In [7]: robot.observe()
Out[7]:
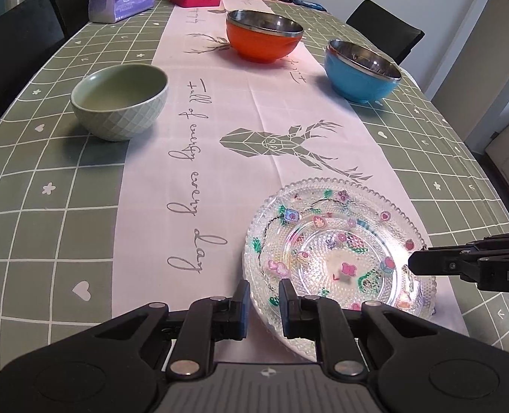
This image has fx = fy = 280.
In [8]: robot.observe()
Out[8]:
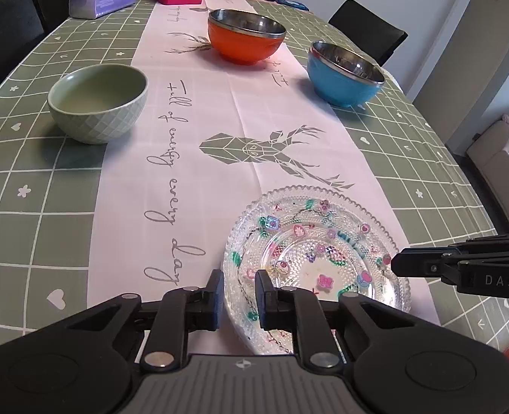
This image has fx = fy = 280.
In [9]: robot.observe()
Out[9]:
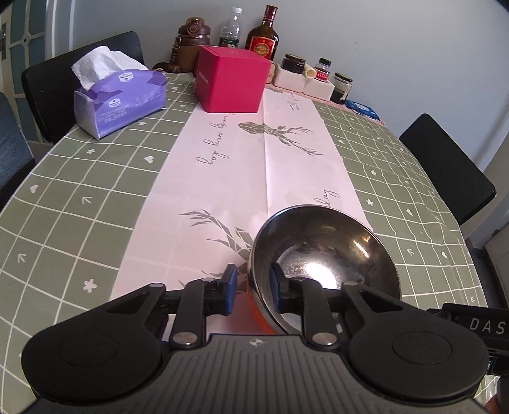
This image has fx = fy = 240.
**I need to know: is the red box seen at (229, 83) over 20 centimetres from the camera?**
Yes

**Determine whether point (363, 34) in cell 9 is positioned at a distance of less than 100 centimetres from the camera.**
Yes

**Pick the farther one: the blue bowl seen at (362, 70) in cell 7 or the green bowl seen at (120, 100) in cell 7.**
The blue bowl

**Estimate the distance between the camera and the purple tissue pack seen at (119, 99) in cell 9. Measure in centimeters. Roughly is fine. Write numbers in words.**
Twenty-nine centimetres

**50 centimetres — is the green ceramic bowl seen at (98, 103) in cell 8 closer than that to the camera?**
Yes

